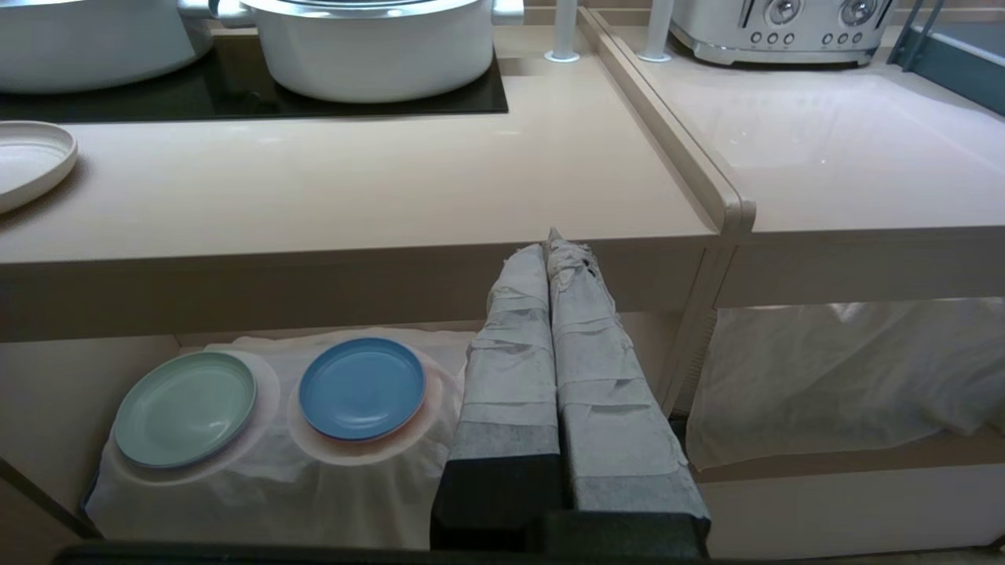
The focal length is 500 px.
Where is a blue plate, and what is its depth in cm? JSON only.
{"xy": [364, 377], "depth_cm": 83.1}
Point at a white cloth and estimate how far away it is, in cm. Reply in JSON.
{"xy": [835, 377], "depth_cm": 78.4}
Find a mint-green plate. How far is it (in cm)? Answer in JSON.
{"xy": [186, 406], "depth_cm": 78.5}
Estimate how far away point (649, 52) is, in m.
0.805
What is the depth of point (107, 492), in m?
0.717
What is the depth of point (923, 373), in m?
0.792
